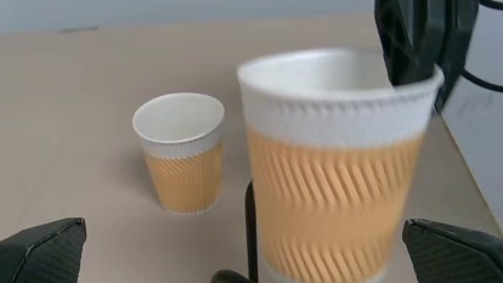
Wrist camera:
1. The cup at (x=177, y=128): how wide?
~5.7 cm.
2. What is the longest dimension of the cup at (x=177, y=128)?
~9.5 cm.
